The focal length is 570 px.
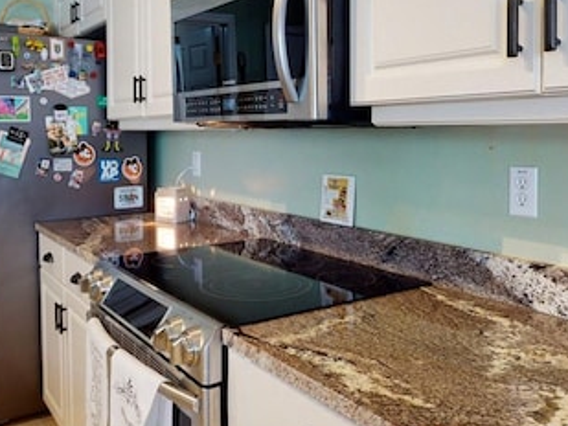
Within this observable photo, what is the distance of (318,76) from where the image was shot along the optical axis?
3.99ft

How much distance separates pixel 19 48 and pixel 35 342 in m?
1.26

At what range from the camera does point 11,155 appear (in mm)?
2319

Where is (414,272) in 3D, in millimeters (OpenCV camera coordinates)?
(339, 149, 1531)

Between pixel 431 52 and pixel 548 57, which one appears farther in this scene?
pixel 431 52

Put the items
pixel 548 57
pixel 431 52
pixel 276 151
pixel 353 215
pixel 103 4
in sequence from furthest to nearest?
pixel 103 4 → pixel 276 151 → pixel 353 215 → pixel 431 52 → pixel 548 57

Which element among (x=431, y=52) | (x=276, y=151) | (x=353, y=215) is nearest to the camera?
(x=431, y=52)

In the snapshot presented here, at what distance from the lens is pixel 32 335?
250 cm

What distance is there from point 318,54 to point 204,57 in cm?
49

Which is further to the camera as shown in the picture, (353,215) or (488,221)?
(353,215)

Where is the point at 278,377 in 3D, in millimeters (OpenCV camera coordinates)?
(-11, 280, 1027)

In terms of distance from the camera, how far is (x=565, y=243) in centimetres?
121

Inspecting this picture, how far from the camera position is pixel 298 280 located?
1.52 meters

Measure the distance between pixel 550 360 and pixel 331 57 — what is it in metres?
0.72

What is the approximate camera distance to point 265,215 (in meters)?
2.06

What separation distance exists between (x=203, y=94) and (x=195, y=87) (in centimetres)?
6

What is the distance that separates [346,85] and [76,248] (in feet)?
3.87

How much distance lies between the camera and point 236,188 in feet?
7.47

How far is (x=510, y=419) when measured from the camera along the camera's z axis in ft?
2.66

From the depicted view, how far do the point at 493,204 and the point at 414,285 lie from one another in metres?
0.28

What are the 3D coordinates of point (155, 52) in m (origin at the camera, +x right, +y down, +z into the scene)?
(-0.48, -0.61, 2.07)

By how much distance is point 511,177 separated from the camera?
1.29 metres

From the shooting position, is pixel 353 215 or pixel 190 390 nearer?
pixel 190 390
